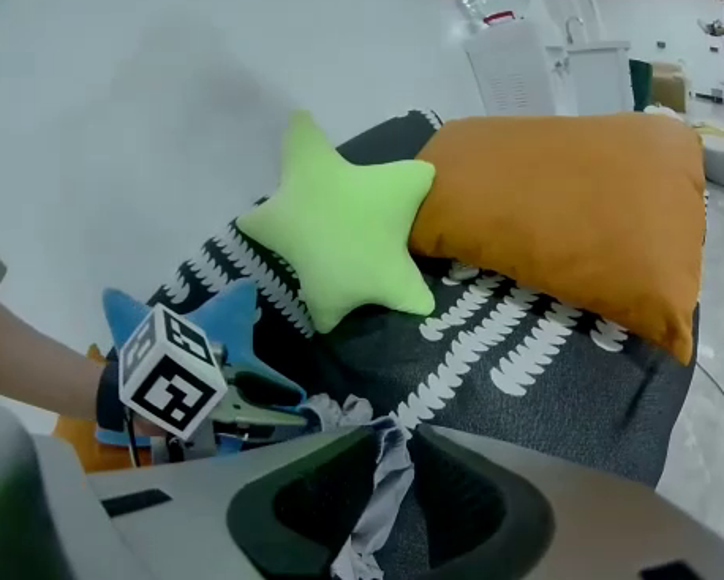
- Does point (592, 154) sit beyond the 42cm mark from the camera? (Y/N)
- N
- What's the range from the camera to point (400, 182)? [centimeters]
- about 33.2cm
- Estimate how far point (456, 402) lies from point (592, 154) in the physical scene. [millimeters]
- about 346mm
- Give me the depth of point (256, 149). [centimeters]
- about 47.1cm
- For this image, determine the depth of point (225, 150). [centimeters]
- about 44.0cm
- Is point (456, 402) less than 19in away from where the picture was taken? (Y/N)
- Y
